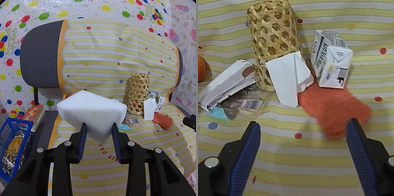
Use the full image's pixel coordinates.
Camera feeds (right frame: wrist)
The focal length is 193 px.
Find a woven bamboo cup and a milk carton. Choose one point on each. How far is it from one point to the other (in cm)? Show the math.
Woven bamboo cup: at (273, 37), depth ≈ 27.2 cm
Milk carton: at (331, 62), depth ≈ 27.7 cm
Gap across the image ≈ 9.1 cm
Depth gap = 27.7 − 27.2 = 0.5 cm
Total distance = √(gap across the image² + depth gap²) = √(9.1² + 0.5²) = 9.1 cm
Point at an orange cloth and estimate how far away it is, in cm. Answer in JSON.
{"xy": [334, 111], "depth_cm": 25.2}
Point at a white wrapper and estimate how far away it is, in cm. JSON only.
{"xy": [228, 86], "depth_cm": 30.4}
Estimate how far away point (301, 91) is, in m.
0.291
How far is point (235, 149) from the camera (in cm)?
8.4
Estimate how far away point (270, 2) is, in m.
0.261
